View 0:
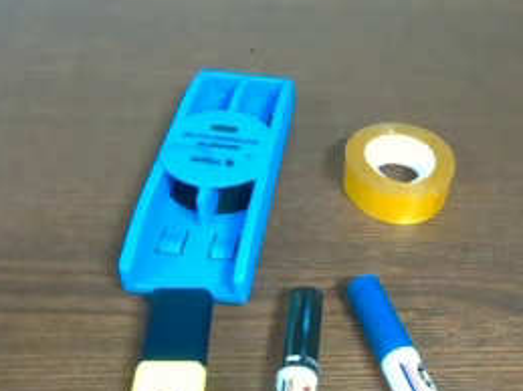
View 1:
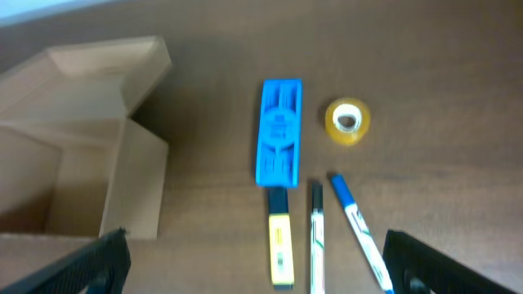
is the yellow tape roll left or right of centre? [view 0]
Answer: right
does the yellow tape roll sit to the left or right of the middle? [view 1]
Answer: right
